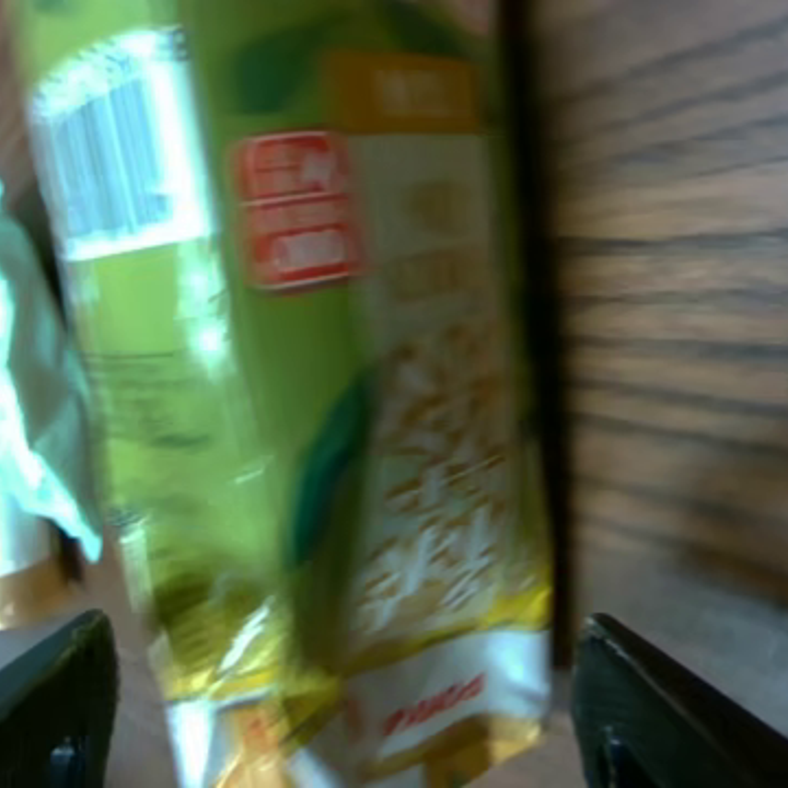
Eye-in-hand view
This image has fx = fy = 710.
The straight-line distance between the gripper tips and the green packet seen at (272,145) is 6 centimetres.
